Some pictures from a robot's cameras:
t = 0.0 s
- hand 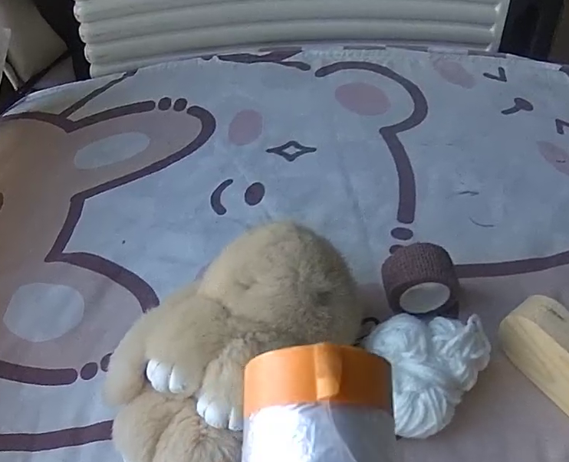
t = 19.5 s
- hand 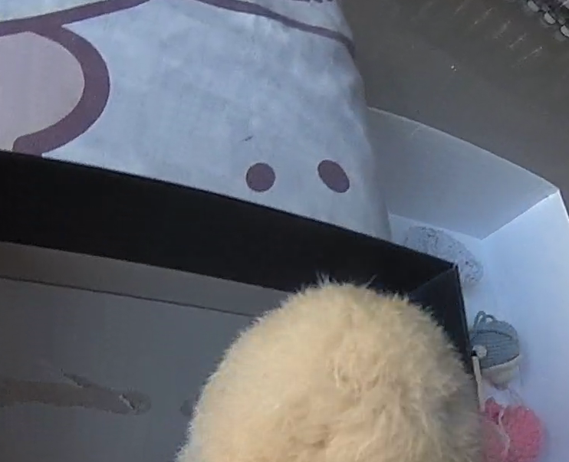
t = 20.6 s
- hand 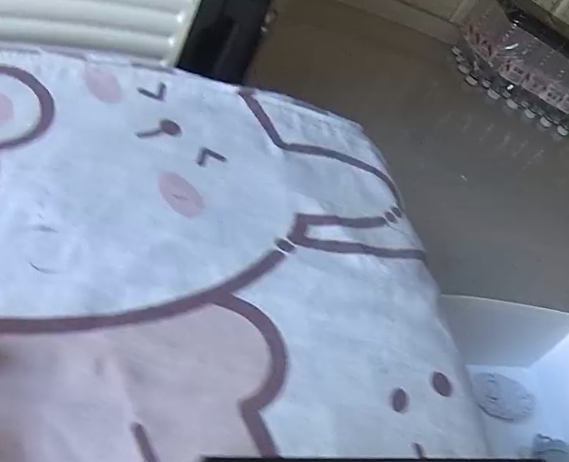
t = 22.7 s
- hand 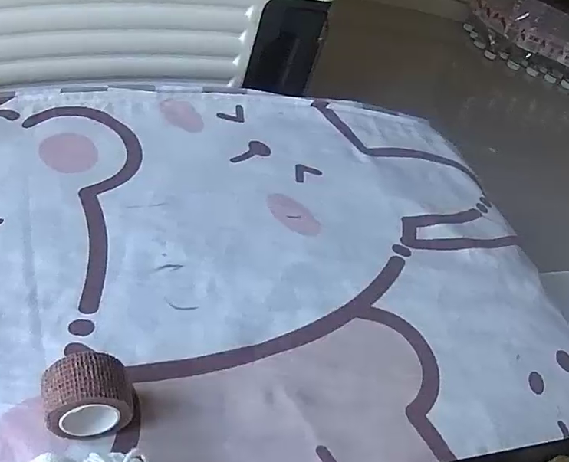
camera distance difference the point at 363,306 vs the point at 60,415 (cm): 13.1
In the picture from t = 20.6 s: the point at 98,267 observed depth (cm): 34.1
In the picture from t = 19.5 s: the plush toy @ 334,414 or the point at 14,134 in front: plush toy @ 334,414
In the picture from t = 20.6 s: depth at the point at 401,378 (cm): 37.2
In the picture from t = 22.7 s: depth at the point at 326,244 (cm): 40.5
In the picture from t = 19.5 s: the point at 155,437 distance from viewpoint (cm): 18.2
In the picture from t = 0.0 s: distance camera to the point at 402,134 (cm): 46.8
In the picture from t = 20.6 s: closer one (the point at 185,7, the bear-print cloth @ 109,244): bear-print cloth @ 109,244
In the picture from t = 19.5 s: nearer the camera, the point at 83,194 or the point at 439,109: point at 83,194
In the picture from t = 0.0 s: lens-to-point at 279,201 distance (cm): 41.4
